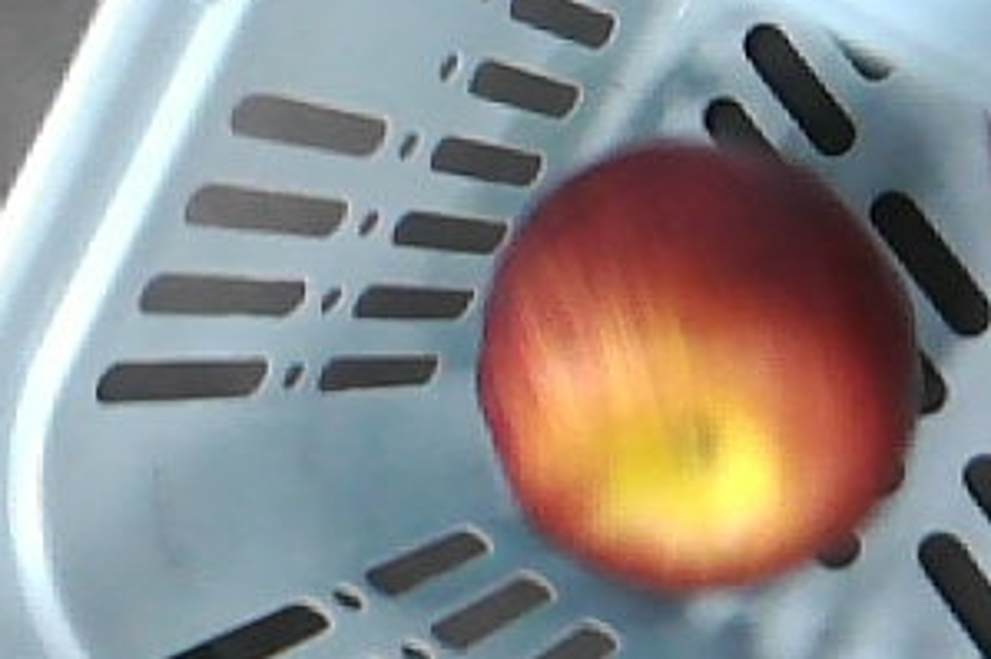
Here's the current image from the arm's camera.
Determine whether the apple at 700,336 is wider than 3 cm. Answer yes or no. Answer: Yes
